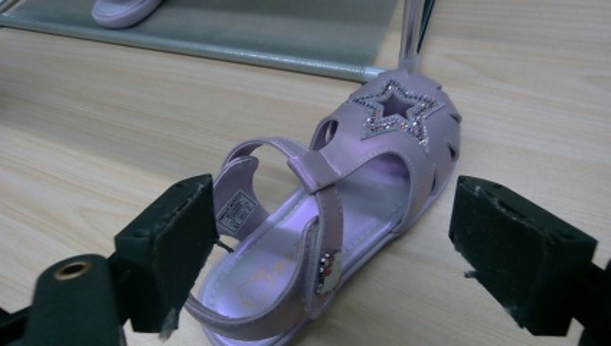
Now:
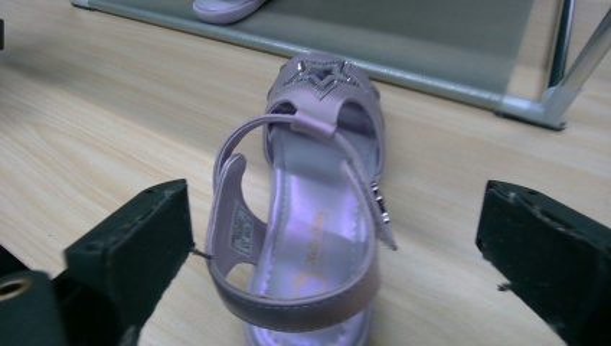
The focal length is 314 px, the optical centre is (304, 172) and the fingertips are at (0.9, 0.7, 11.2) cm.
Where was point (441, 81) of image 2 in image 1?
[313, 60]
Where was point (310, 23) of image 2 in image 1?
[206, 15]
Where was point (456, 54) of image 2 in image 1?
[334, 29]
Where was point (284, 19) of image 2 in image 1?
[182, 14]
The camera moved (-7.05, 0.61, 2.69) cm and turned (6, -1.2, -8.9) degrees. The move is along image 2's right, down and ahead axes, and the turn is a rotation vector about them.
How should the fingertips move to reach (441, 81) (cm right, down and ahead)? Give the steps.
Same point in image 1: (313, 60)
Lens distortion: small
With the camera's turn undone = (313, 60) rotated by (-6, 1.2, 8.9) degrees = (333, 99)
Disparity in x = 333 - 441 = -108 px
Pixels from centre = 333 - 304 = 29 px
Depth = (focal length * move right - pixels from centre * move ahead) / disparity = (314 * (-7.05) - 29 * 2.69) / (-108) = (-2213.7 - 78.01) / (-108) = -2291.71 / (-108) = 21.2 cm
Right of the camera = (x - centre x) * depth / focal length = (441 - 304) * 21.2 / 314 = 9.2 cm
Down from the camera = (y - centre y) * depth / focal length = (81 - 172) * 21.2 / 314 = -6.1 cm
Offset = (right, down, depth) - fingertips = (9.2, -6.1, 21.2) - (0.9, 0.7, 11.2) = (8.3, -6.8, 10.0) cm
Between the fingers? no
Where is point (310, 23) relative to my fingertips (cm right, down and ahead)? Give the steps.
Same point in image 1: (206, 15)
Lens distortion: small
With the camera's turn undone = (206, 15) rotated by (-6, 1.2, 8.9) degrees = (239, 43)
Disparity in x = 239 - 310 = -71 px
Pixels from centre = 239 - 304 = -65 px
Depth = (focal length * move right - pixels from centre * move ahead) / disparity = (314 * (-7.05) - (-65) * 2.69) / (-71) = (-2213.7 - (-174.85)) / (-71) = -2038.85 / (-71) = 28.7 cm
Right of the camera = (x - centre x) * depth / focal length = (310 - 304) * 28.7 / 314 = 0.5 cm
Down from the camera = (y - centre y) * depth / focal length = (23 - 172) * 28.7 / 314 = -13.6 cm
Offset = (right, down, depth) - fingertips = (0.5, -13.6, 28.7) - (0.9, 0.7, 11.2) = (-0.4, -14.3, 17.5) cm
Between the fingers? no
